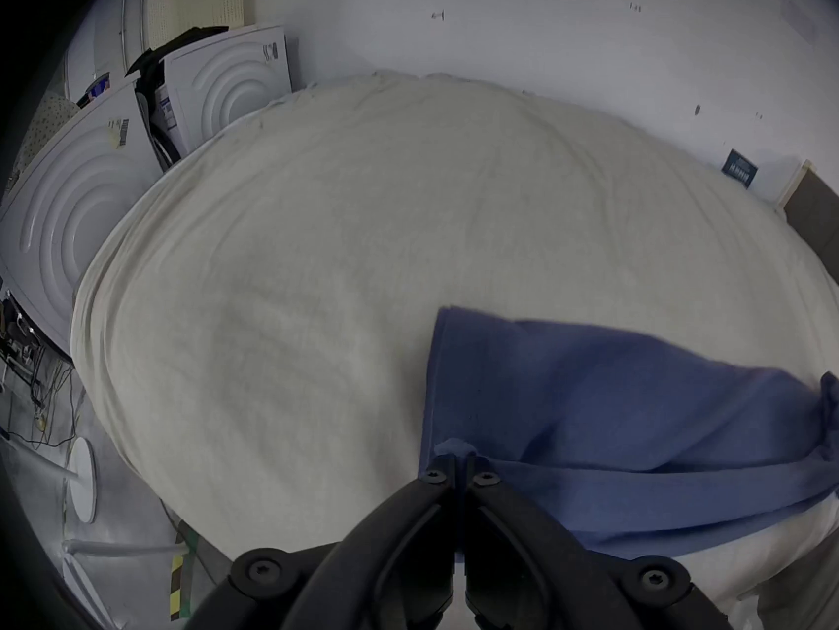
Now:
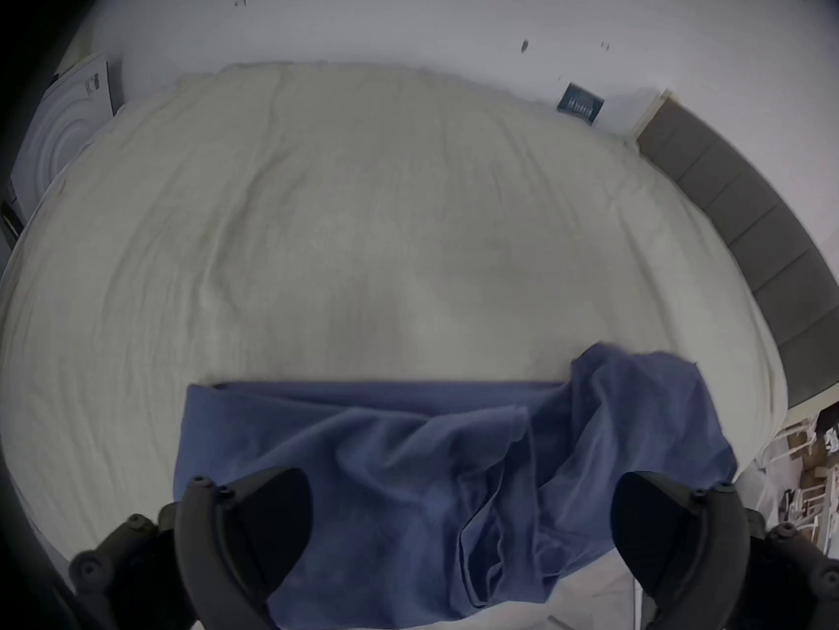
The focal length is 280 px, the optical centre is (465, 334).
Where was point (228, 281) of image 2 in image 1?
[635, 270]
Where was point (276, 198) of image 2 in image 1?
[632, 216]
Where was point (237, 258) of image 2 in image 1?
[632, 255]
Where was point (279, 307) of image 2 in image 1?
[679, 304]
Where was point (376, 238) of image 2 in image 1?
[706, 273]
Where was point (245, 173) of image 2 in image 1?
[588, 183]
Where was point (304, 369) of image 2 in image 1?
[705, 352]
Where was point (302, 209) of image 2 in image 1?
[656, 233]
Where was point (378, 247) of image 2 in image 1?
[710, 280]
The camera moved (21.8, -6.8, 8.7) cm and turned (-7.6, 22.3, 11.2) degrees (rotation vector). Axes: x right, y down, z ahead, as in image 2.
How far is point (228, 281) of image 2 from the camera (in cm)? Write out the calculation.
Same point in image 1: (635, 270)
Lens distortion: too large to triangulate
Depth ≈ 15.7 cm
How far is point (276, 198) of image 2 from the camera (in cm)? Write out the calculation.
Same point in image 1: (632, 216)
Lens distortion: too large to triangulate
Depth ≈ 19.9 cm
